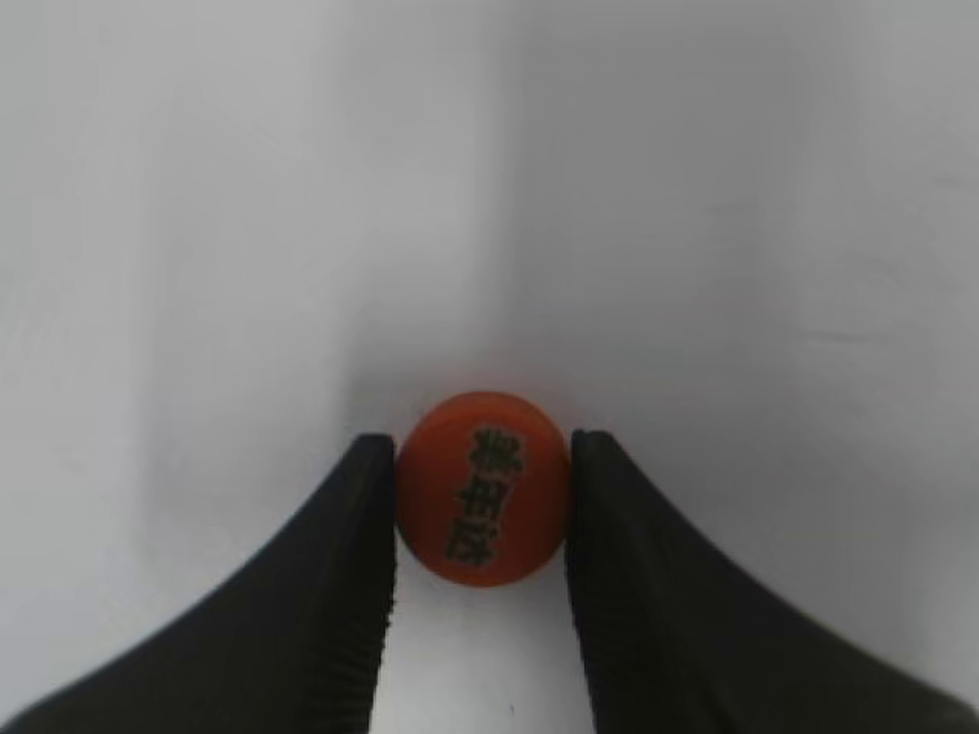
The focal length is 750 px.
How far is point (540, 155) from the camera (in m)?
0.109
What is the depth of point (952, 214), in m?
0.107
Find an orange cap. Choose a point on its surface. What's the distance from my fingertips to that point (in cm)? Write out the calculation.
Where the fingertips would meet: at (485, 496), depth ≈ 12.1 cm
Orange cap: at (484, 473), depth ≈ 11.3 cm
Ahead = object depth - fingertip depth = 11.3 - 12.1 = -0.8 cm
Right of the fingertips ≈ 0.0 cm
Down from the fingertips ≈ -0.5 cm
Total distance = √(ahead² + right² + down²) = √((-0.8)² + 0.0² + (-0.5)²) = 0.9 cm
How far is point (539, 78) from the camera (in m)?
0.108
